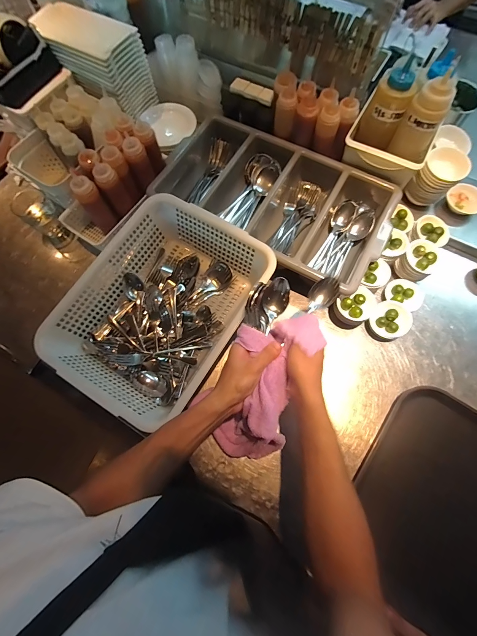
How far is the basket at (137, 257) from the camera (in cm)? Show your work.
Opposite edges: (218, 217), (89, 398)
True size ≈ 44.1 cm
Apparent size = √((218 - 89)² + (398 - 217)²) = 222 px
Focal length ≈ 290 px
Depth = focal length · true size / apparent size = 290 · 44.1 / 222 = 57.6 cm
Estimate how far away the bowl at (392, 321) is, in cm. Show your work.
Opposite edges: (367, 321), (413, 321)
True size ≈ 9.6 cm
Apparent size = 413 - 367 = 46 px
Depth = focal length · true size / apparent size = 290 · 9.6 / 46 = 60.5 cm
